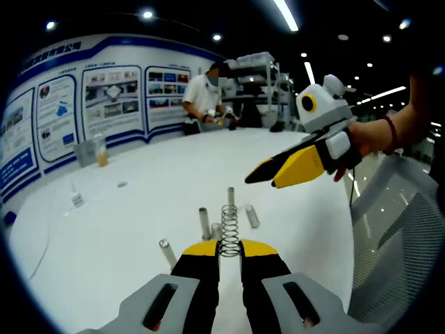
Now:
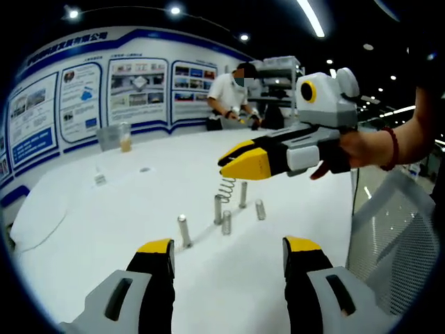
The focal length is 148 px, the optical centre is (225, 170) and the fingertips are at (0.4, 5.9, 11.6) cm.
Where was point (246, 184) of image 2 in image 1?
[233, 190]
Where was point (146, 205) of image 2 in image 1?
[126, 225]
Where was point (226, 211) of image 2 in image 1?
[214, 224]
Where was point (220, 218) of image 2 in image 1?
[208, 232]
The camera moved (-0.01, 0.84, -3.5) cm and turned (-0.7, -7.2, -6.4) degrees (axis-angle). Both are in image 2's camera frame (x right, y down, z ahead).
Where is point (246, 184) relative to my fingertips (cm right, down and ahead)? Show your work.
Match in image 1: (233, 190)
Lens distortion: small
Without the rotation = (233, 190) rotated by (0.7, 7.2, 6.4) degrees = (250, 190)
Shift in y = 190 − 184 = 6 px, too small to triangulate
Depth ≈ 28.5 cm
Right of the camera = (x − centre x) × depth / focal length = (246 − 225) × 28.5 / 148 = 4.0 cm
Down from the camera = (y − centre y) × depth / focal length = (184 − 170) × 28.5 / 148 = 2.7 cm
From the fingertips = (right, down, depth) − fingertips = (4.0, 2.7, 28.5) − (0.4, 5.9, 11.6) = (3.6, -3.2, 16.9) cm
Would the fingertips close on that exact spot? no
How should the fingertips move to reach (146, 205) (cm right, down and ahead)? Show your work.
Match in image 1: (126, 225)
Lens distortion: too large to triangulate
Depth ≈ 29.1 cm
Right of the camera ≈ -17.9 cm
Down from the camera ≈ 7.9 cm
From the fingertips = (right, down, depth) − fingertips = (-17.9, 7.9, 29.1) − (0.4, 5.9, 11.6) = (-18.3, 2.0, 17.5) cm
Would the fingertips close on that exact spot? no
